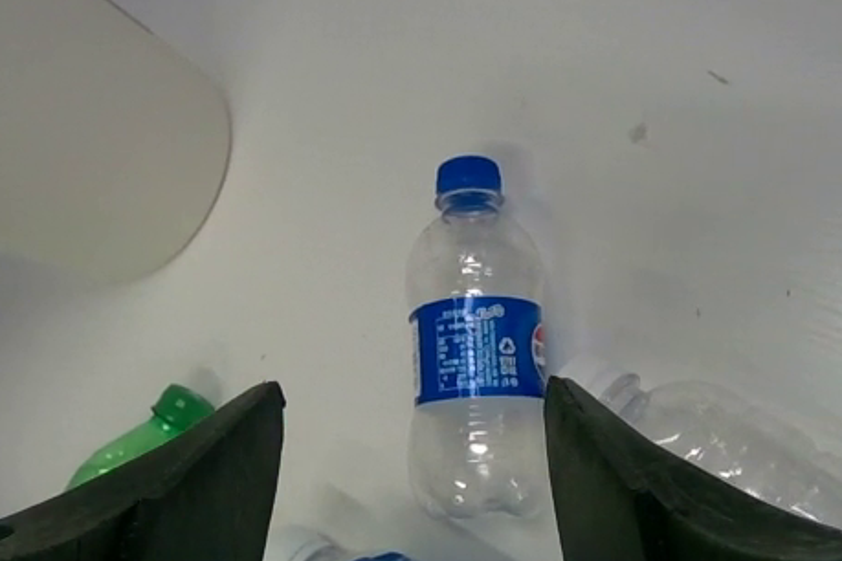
> Looking at this frame, should the TCP go left to align with the blue cap at (468, 171)?
no
> which way to nudge the arm for the white cap at (294, 545), left or right
left
> Looking at the image, is the green bottle at (180, 407) situated on the gripper's left or right?
left
> How big is the sideways gap from the hand to the blue-capped bottle at (474, 270), and which way? Answer in centimetres.
2.1 centimeters to the right
